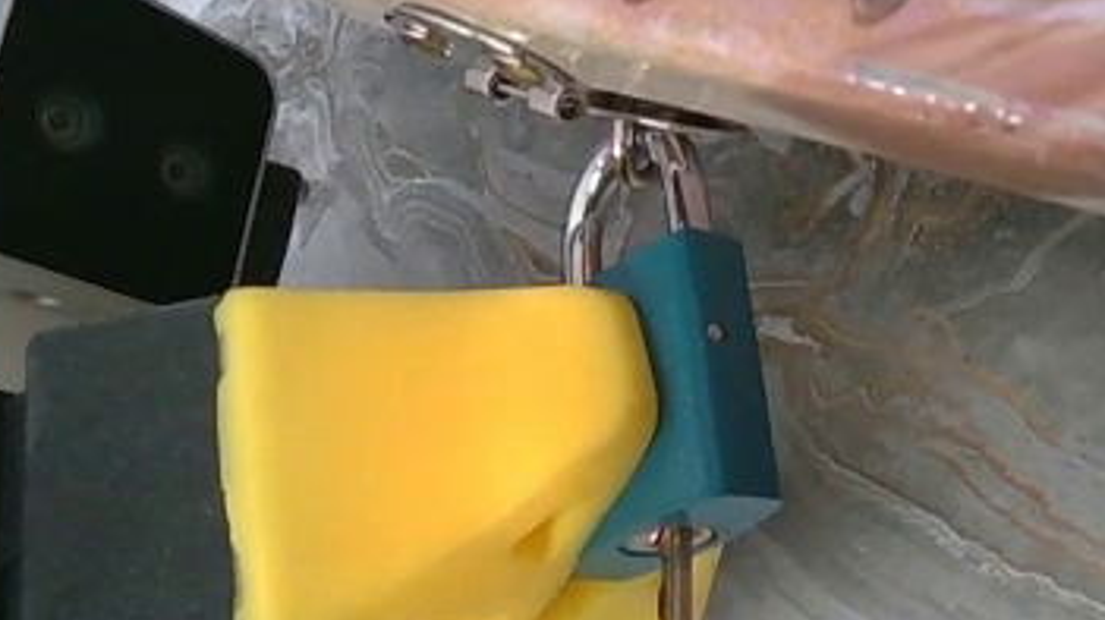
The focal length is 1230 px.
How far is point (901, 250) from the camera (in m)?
0.164
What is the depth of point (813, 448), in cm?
17.0
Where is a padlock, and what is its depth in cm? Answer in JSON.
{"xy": [703, 476], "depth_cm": 9.9}
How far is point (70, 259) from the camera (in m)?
0.161
